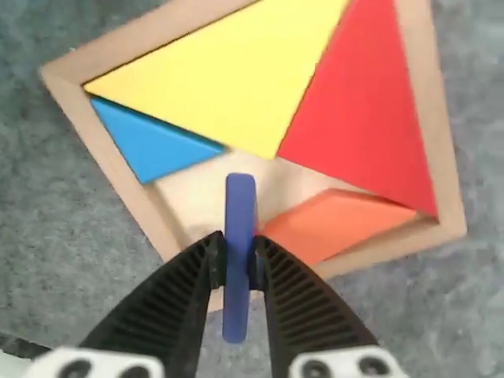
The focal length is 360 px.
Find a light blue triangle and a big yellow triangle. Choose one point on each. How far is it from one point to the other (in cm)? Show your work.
Light blue triangle: at (146, 142), depth ≈ 13.4 cm
Big yellow triangle: at (229, 79), depth ≈ 12.2 cm
Offset in the image plane ≈ 3.8 cm
Depth offset = 13.4 - 12.2 = 1.2 cm
Distance = √(offset in the image plane² + depth offset²) = √(3.8² + 1.2²) = 4.0 cm
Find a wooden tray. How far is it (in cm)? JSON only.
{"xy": [119, 157], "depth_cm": 13.7}
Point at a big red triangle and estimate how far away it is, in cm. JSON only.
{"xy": [361, 118], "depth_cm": 12.9}
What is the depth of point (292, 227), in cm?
15.1
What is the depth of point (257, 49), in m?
0.118
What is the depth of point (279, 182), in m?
0.150
